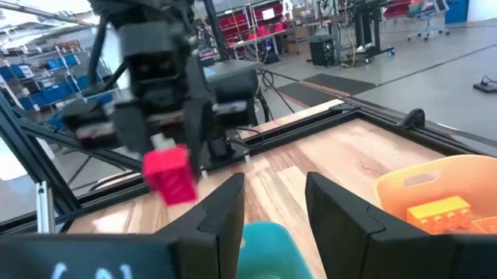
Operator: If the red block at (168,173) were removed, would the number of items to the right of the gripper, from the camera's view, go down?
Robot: No
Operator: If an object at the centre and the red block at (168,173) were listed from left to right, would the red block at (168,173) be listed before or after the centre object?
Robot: Before
